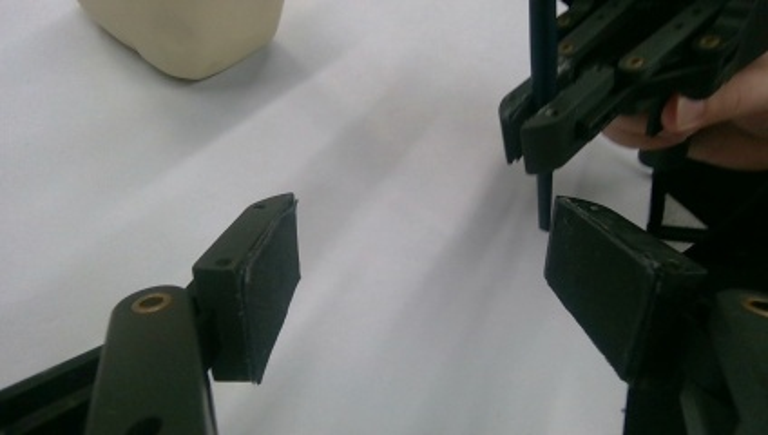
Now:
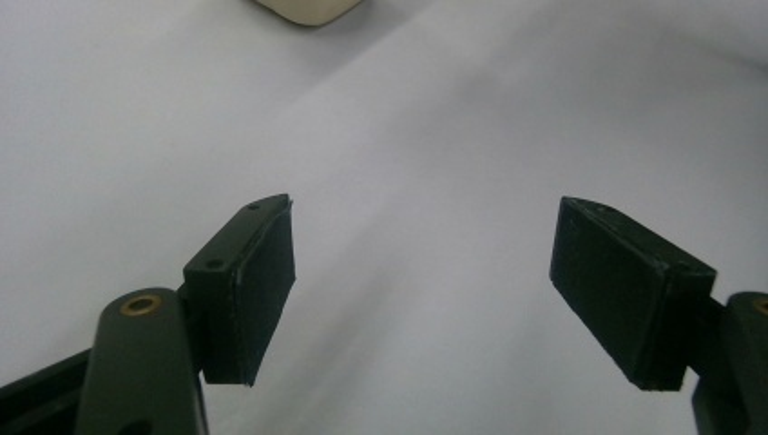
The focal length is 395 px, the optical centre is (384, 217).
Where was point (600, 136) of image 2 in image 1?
[491, 226]
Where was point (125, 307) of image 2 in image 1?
on the gripper
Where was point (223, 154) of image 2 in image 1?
[43, 252]
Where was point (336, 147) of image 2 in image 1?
[201, 241]
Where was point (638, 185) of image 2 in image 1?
[521, 281]
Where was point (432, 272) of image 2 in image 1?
[300, 402]
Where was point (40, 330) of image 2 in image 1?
out of view
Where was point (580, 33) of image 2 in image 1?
[482, 107]
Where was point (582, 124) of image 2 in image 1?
[475, 211]
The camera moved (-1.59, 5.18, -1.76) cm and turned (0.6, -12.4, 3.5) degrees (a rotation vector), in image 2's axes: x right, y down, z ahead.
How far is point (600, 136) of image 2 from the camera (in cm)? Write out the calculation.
In image 1: (491, 226)
Lens distortion: small
Without the rotation = (491, 226) rotated by (-0.6, 12.4, -3.5) degrees = (591, 221)
Parallax in y = 221 − 136 = 85 px
Pixels from centre = 221 − 217 = 4 px
Depth = (focal length × move down − pixels from centre × move ahead) / parallax = (395 × 5.18 − 4 × (-1.76)) / 85 = (2046.1 − (-7.04)) / 85 = 2053.14 / 85 = 24.2 cm
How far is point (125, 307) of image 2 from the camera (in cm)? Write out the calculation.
In image 1: it moves with the camera, so can't triangulate
Depth by eye ≈ 6.8 cm
